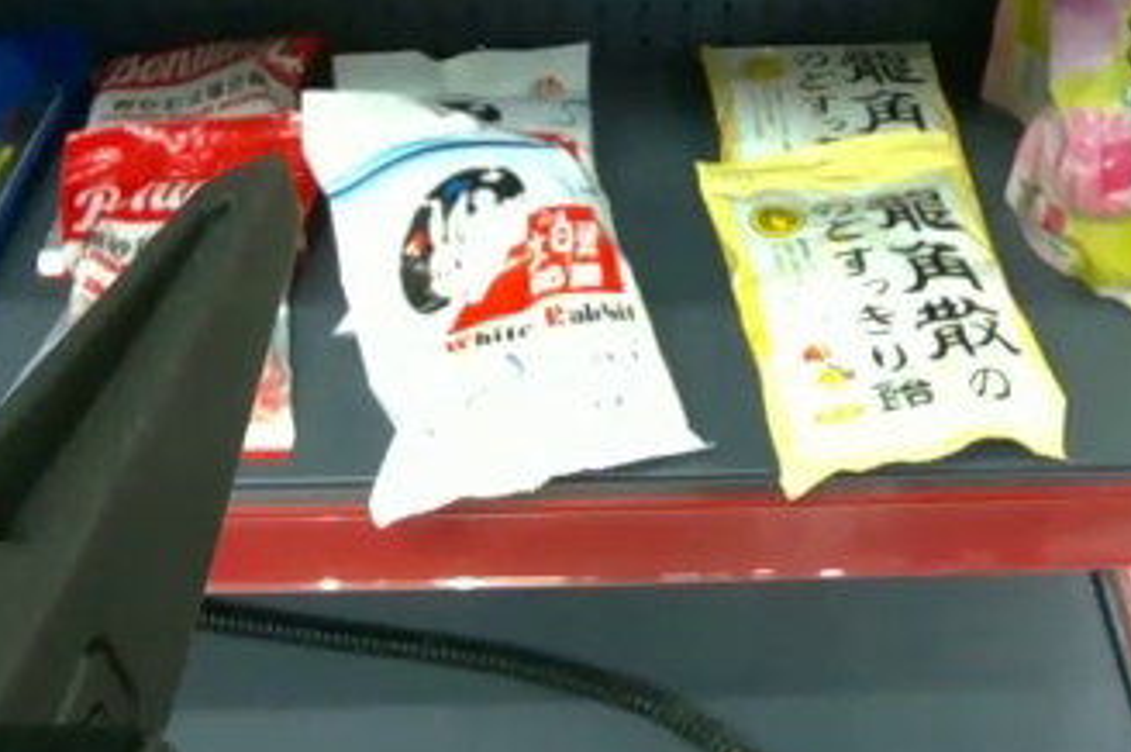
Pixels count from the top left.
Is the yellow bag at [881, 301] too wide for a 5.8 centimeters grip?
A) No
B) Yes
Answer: B
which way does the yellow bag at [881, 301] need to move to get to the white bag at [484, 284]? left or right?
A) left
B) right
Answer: A
